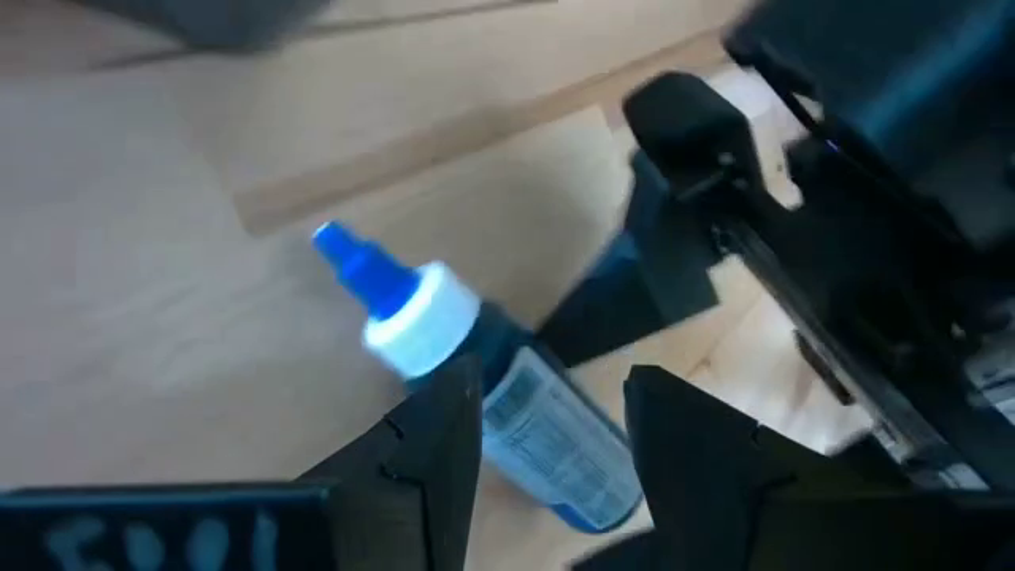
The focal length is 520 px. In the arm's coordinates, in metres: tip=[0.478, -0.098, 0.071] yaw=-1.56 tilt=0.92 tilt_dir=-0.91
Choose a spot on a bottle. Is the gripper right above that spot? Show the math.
Bottle: at (555, 443)
Going straight down, the gripper lands at: (416, 377)
Offset right in the image ≈ 0.024 m
Offset up in the image ≈ -0.017 m
Image right, in the arm's axes = (cos(yaw), sin(yaw)) = (cos(-1.56), sin(-1.56)) = (0.011, -1.000)
Image up, in the arm's axes = (-sin(yaw), cos(yaw)) = (1.000, 0.011)
Move = offset right * image right + offset up * image up = 0.024 * (0.011, -1.000) + (-0.017) * (1.000, 0.011) = (-0.017, -0.024) m
Target = tip + move = (0.478, -0.098) + (-0.017, -0.024) = (0.461, -0.122) m
Length of the move = sqrt((-0.017)^2 + (-0.024)^2) = 0.029 m
Lined up (within 0.02 m)? 0.029 >= 0.02, so no
